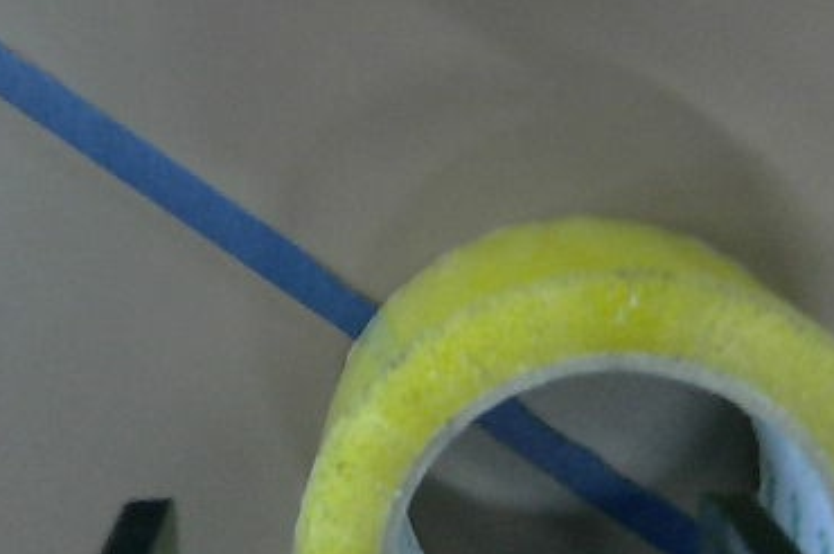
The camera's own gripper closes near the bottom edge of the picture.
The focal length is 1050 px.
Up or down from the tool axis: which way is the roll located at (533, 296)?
up
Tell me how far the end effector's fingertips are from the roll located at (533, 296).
4.1cm
